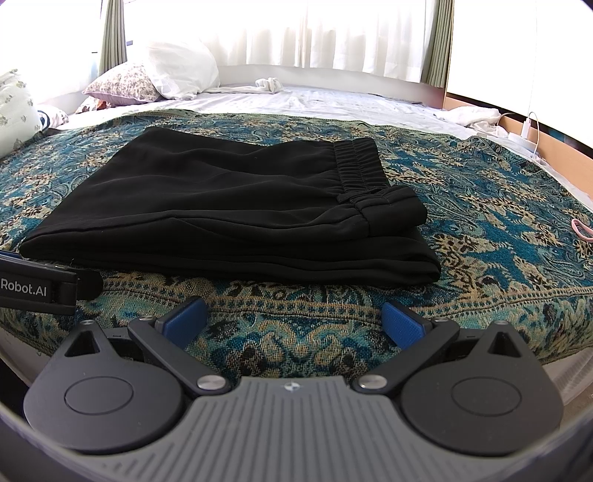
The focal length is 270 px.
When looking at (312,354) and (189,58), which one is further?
(189,58)

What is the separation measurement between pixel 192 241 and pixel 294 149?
0.171 metres

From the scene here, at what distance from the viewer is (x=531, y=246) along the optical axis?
0.206 m

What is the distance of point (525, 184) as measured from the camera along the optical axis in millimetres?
358

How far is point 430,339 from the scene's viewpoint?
71mm

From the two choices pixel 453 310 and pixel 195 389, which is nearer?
pixel 195 389

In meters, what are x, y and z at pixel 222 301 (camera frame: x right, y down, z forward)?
(-0.039, 0.037, 0.147)

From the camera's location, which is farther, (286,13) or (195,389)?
(286,13)

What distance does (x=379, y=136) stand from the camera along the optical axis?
1.733 ft

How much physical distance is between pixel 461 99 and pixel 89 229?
1712mm

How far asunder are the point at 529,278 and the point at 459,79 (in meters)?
1.550

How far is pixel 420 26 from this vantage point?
4.179ft

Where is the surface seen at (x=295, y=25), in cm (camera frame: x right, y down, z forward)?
(0.8, -130.6, 136.4)

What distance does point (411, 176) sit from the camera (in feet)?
1.107

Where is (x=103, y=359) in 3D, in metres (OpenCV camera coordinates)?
(-0.050, 0.033, 0.054)

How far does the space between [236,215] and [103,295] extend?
10.0 cm

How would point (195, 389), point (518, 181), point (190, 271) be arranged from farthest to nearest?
point (518, 181) > point (190, 271) > point (195, 389)

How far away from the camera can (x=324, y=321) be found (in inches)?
5.51

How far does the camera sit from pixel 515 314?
13.0cm

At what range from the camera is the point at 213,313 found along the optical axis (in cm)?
14.1

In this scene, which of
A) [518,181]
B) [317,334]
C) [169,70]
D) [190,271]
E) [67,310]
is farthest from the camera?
[169,70]

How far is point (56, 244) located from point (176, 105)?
0.888m

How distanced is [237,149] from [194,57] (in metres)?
1.198
